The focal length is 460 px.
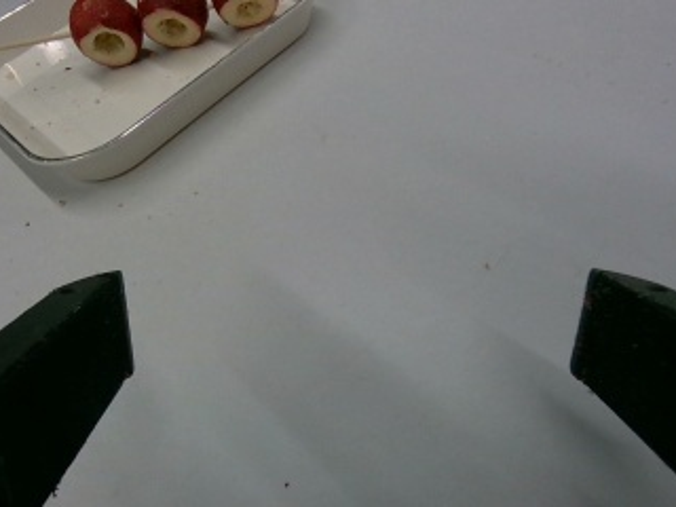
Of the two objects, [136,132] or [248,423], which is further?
[136,132]

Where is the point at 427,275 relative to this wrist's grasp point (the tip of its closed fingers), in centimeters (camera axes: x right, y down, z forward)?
(2.4, 0.0, 2.0)

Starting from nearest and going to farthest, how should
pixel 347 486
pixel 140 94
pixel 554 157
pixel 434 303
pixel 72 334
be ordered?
pixel 72 334
pixel 347 486
pixel 434 303
pixel 554 157
pixel 140 94

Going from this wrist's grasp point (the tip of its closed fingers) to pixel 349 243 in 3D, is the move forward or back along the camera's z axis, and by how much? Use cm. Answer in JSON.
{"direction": "forward", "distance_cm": 3.0}

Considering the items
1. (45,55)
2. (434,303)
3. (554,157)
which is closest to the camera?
(434,303)

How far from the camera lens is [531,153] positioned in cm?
15.2

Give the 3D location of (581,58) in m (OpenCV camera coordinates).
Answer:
(0.089, -0.072, 0.174)

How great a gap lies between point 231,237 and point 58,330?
0.087 meters

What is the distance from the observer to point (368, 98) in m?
0.179

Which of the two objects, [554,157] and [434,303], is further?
[554,157]

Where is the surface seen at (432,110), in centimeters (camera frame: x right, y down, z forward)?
(3.4, -5.2, 17.0)

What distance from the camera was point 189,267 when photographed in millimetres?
146

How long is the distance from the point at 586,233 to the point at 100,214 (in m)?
0.162

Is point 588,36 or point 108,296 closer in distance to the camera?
point 108,296

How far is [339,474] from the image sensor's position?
0.349ft

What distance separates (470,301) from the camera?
12.6cm

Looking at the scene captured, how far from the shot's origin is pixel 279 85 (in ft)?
0.632

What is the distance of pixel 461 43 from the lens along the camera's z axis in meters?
0.190

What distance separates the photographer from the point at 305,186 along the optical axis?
158mm

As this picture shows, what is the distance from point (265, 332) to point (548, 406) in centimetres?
7.3

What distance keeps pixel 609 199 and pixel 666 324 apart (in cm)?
7.9

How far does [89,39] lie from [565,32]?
0.646ft

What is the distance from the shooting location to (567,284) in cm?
12.5

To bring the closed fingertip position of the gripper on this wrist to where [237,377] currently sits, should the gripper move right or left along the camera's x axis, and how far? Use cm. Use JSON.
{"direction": "left", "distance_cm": 2.9}

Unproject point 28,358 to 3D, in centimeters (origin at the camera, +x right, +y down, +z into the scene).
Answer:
(-4.2, 1.4, 5.9)

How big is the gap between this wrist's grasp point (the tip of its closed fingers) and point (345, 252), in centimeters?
2.9

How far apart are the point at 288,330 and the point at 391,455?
0.042 metres
